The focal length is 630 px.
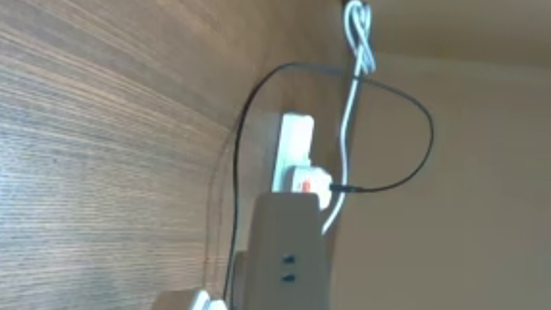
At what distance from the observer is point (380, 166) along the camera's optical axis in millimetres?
1063

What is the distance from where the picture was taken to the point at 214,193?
0.531m

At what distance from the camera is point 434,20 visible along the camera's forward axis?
2.989ft

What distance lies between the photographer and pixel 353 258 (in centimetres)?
105.7

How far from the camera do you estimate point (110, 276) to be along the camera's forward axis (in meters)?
0.389

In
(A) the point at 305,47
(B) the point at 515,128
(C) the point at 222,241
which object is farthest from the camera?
(B) the point at 515,128

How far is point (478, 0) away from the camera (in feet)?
2.654

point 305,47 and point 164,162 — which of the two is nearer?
point 164,162

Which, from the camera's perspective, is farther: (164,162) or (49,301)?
(164,162)

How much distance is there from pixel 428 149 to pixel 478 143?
8.1cm

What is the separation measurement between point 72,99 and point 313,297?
0.267 m

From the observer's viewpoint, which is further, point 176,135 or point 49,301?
point 176,135

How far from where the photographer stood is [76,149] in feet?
1.116

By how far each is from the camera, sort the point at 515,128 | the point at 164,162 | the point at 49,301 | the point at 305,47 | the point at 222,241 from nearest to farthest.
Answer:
the point at 49,301 → the point at 164,162 → the point at 222,241 → the point at 305,47 → the point at 515,128

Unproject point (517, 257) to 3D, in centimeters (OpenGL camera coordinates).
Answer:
(38.9, -16.5, -99.1)

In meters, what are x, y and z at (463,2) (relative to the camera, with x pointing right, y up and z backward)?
(0.244, 0.196, -0.826)

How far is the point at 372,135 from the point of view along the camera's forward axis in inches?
42.25

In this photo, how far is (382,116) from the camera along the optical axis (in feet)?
3.522

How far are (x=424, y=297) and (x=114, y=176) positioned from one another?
761mm

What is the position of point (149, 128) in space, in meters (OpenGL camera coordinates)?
(-0.083, 0.017, -0.414)

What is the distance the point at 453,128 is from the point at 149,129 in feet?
2.408

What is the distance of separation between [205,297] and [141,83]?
0.557ft

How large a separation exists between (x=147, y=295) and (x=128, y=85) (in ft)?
0.498
